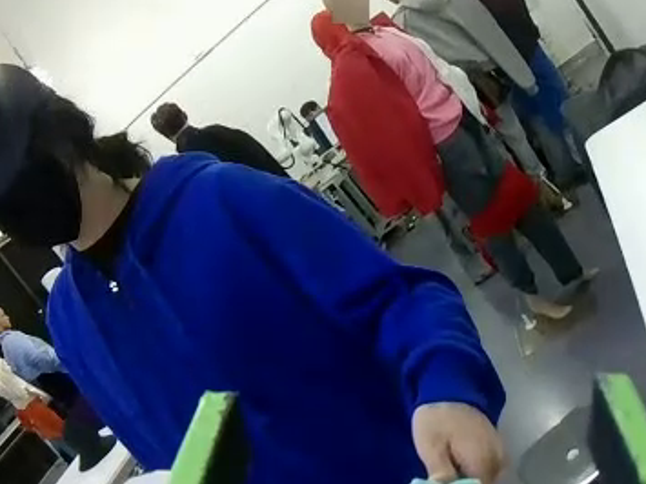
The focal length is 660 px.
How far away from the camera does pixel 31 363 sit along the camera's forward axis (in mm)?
4488

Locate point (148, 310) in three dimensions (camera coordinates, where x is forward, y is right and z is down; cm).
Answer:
(77.8, -21.4, 8.4)

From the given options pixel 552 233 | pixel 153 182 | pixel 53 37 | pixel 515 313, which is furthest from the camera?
pixel 53 37

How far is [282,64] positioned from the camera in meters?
5.993

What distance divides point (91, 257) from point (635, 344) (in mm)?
1856

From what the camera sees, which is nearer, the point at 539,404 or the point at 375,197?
the point at 539,404

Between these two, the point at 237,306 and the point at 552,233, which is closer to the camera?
the point at 237,306

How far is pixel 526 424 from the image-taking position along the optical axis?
2156 mm

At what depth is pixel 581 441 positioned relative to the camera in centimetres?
136.8

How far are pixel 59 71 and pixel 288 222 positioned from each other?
20.451 ft

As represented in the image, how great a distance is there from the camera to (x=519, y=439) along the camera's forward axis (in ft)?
7.005

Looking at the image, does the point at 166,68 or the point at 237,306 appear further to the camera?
the point at 166,68

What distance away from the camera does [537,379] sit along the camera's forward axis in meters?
2.324

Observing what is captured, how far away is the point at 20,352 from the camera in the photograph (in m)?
4.489

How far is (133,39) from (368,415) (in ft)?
19.324

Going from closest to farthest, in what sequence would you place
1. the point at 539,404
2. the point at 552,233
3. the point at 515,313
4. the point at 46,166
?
the point at 46,166, the point at 539,404, the point at 552,233, the point at 515,313

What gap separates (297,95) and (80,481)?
14.741ft

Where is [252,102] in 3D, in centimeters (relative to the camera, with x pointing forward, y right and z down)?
(618.5, -69.6, -133.0)

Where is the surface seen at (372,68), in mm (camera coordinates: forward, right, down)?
(2346, 175, -639)

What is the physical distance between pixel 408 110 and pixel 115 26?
4528 mm

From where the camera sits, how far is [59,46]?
6029 mm

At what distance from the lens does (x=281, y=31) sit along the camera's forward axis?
5848 millimetres

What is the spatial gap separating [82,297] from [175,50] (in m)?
5.578
